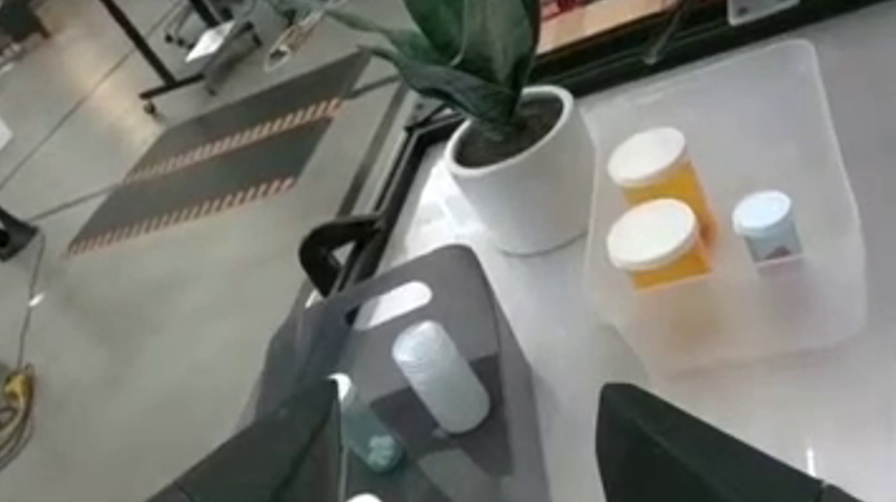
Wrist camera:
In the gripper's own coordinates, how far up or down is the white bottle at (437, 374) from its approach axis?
14.8 centimetres down
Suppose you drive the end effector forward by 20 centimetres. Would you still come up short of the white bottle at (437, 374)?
yes
